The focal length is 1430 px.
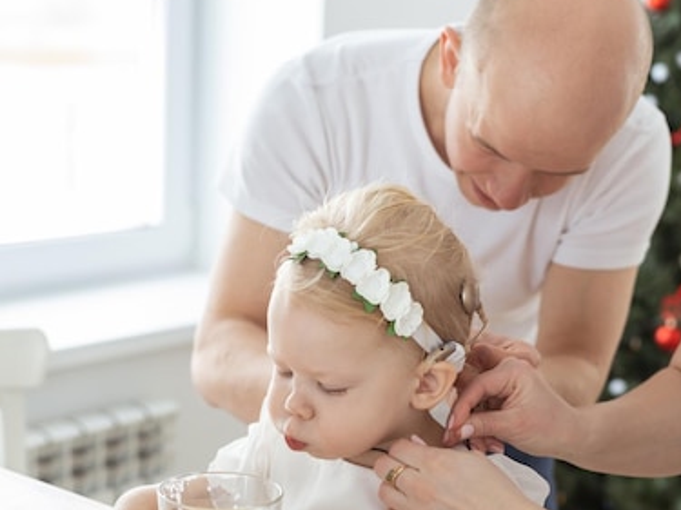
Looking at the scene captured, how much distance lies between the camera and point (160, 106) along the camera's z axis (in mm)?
3777

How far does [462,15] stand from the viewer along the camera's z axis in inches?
146

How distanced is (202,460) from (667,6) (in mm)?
1564

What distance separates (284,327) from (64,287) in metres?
2.21

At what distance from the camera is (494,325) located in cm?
222

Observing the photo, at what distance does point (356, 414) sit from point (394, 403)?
0.05 m

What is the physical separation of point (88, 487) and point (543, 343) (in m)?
1.40

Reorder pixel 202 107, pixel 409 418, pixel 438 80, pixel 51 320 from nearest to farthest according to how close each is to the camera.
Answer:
pixel 409 418 < pixel 438 80 < pixel 51 320 < pixel 202 107

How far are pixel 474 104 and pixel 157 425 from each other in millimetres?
1724

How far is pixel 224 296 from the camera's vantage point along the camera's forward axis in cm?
211

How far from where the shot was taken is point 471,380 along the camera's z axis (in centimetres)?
161

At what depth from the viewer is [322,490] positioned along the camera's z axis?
60.8 inches

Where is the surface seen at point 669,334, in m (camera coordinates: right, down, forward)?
(0.78, 0.19, 3.43)

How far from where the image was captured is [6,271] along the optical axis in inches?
135

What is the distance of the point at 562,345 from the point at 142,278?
182 cm

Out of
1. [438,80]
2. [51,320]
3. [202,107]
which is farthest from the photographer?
[202,107]

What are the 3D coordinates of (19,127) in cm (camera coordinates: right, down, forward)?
(-78, -31, 347)

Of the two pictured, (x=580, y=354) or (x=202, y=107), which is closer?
(x=580, y=354)

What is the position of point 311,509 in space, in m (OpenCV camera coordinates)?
(-0.03, 0.27, 1.54)

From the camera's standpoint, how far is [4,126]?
3.44 m

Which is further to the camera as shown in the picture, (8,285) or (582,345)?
(8,285)

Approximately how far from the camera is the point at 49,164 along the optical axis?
3.57m

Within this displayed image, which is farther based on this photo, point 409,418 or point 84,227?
point 84,227
